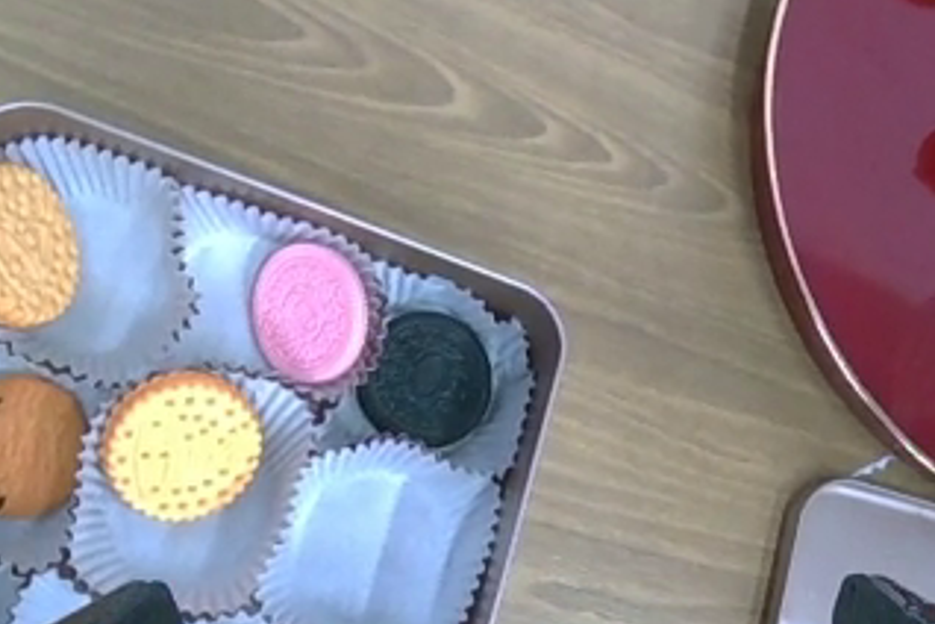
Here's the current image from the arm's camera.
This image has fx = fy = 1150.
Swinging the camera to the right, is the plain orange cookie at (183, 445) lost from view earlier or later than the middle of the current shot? earlier
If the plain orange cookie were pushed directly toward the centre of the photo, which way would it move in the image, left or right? right
